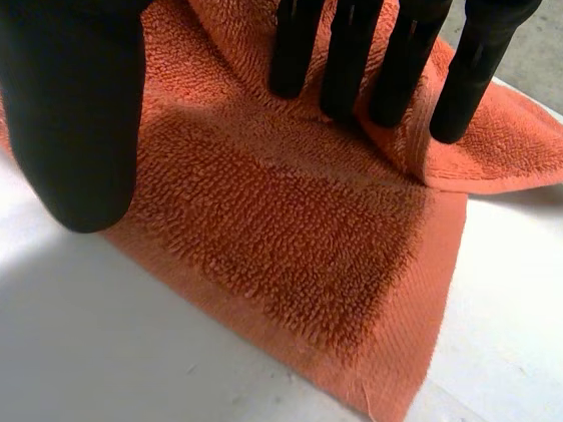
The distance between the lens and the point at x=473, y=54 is 119 millimeters.
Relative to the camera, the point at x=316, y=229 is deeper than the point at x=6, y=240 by 40 millimeters.
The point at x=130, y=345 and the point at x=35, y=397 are 22 millimeters apart.
